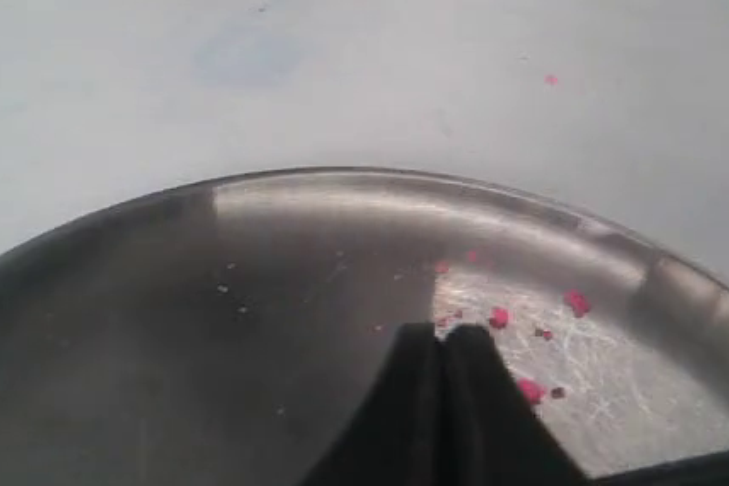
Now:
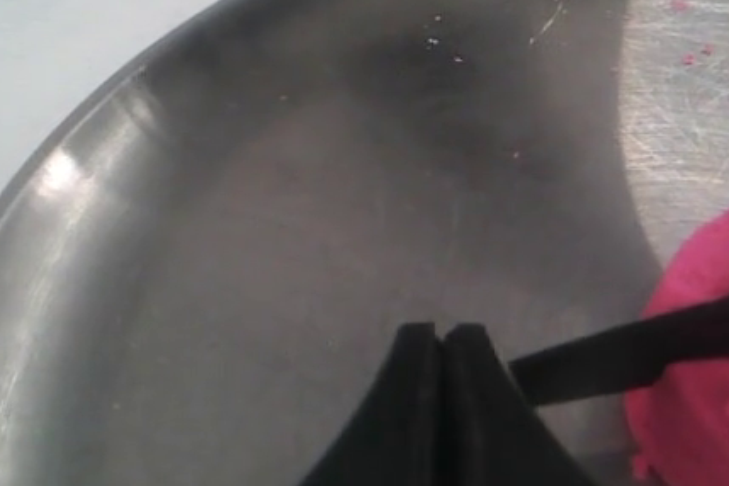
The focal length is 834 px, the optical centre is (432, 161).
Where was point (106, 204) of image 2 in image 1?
out of view
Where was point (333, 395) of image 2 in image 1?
out of view
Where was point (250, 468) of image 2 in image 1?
out of view
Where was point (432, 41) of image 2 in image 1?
[222, 288]
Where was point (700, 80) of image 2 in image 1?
hidden
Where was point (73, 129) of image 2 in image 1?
out of view
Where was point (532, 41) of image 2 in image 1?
[312, 296]
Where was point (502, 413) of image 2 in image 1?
on the gripper
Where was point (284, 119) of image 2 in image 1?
[65, 365]
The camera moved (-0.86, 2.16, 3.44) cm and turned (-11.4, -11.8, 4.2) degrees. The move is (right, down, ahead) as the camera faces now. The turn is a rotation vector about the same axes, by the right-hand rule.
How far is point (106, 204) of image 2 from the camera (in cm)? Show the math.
In image 1: out of view, so can't triangulate
Depth by eye ≈ 17.0 cm
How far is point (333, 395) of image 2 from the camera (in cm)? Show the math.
In image 1: out of view, so can't triangulate
Depth by eye ≈ 15.0 cm
